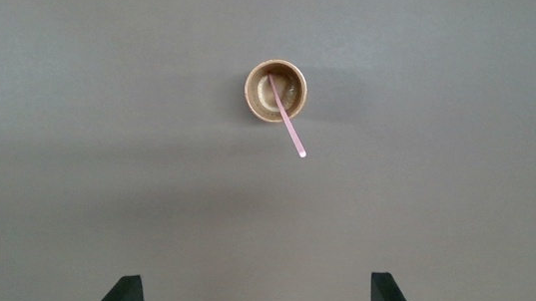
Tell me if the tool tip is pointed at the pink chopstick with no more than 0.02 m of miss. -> No
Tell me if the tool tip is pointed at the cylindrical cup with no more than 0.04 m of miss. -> No
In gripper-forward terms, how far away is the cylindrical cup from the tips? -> About 0.405 m
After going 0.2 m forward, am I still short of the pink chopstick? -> Yes
